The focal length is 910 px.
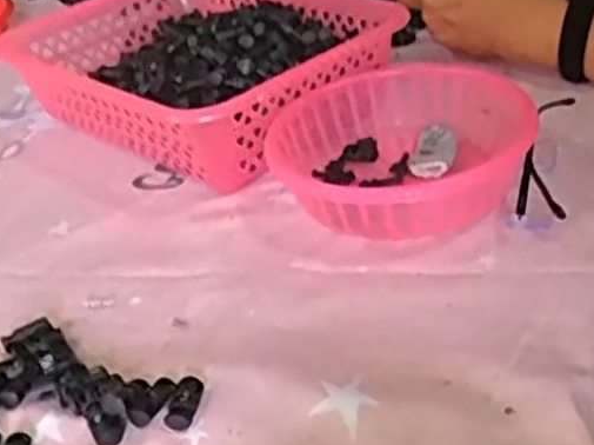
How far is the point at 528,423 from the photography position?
398mm

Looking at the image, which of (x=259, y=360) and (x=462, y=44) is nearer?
(x=259, y=360)

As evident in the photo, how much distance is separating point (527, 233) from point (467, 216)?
1.46 inches

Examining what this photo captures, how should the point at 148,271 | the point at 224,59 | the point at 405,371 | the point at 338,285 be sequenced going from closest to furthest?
the point at 405,371, the point at 338,285, the point at 148,271, the point at 224,59

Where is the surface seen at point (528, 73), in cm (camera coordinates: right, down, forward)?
(18.2, -11.7, 69.7)

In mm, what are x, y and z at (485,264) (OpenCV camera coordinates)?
(107, 24, 508)

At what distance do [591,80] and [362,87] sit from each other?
17.6cm

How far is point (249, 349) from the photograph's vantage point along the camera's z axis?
0.475 metres

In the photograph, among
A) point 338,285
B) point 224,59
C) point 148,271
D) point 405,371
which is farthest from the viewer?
point 224,59

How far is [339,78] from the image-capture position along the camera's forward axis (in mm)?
637

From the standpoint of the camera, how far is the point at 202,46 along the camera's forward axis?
2.220 ft

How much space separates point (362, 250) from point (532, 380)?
152mm

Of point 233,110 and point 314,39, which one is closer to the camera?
point 233,110

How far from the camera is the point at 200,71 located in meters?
0.656

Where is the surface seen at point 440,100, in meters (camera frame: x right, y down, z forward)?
(0.100, -0.085, 0.624)

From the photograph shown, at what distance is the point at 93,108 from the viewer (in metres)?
0.683

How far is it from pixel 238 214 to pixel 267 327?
128 mm

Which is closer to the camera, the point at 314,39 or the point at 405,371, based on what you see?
the point at 405,371

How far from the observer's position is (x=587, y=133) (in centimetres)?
60.6

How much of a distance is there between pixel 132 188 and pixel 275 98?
130mm

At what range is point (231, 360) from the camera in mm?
469

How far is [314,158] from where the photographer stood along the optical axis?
0.625m
